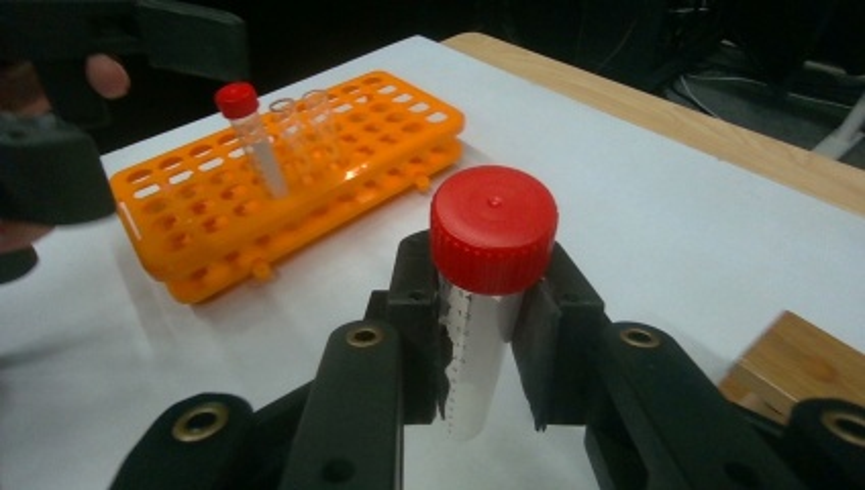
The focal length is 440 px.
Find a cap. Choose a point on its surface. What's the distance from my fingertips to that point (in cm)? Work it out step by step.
Where the fingertips would meet: at (466, 278), depth ~ 11.2 cm
Cap: at (235, 96), depth ~ 23.4 cm
Ahead = object depth - fingertip depth = 23.4 - 11.2 = 12.2 cm
Right of the fingertips ~ -11.3 cm
Down from the fingertips ~ -8.7 cm
Straight-line distance = sqrt(ahead**2 + right**2 + down**2) = sqrt(12.2**2 + (-11.3)**2 + (-8.7)**2) = 18.8 cm
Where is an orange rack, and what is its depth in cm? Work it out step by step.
Pixel: (211, 231)
Edges: (136, 247), (463, 119)
Span in pixels = sqrt((463 - 136)**2 + (247 - 119)**2) = 351 px
Actual span ~ 23.6 cm
Depth = focal length * actual span / span in pixels = 440 * 23.6 / 351 = 29.6 cm
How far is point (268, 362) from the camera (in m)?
0.258
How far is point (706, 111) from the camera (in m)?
1.536
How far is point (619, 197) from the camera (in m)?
0.338
